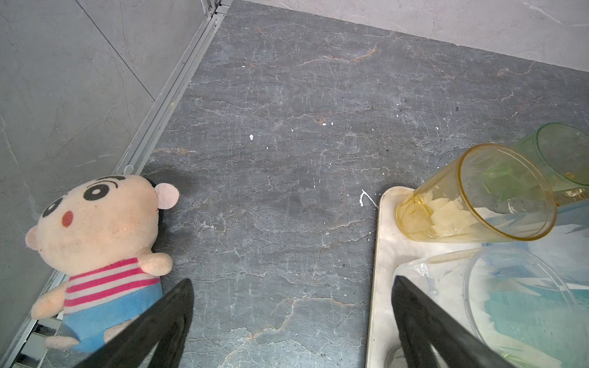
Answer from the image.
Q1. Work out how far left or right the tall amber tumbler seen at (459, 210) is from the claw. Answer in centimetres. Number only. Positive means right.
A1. +14.7

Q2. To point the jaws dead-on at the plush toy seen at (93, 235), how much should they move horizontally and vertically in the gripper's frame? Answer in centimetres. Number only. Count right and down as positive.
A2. (-20.1, +5.5)

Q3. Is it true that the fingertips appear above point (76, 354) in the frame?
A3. yes

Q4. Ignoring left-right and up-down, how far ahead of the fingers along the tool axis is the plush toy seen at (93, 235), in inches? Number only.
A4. 3.8

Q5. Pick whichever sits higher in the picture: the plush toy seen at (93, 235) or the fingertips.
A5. the plush toy seen at (93, 235)

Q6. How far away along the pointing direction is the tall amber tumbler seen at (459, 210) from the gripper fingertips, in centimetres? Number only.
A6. 8.8

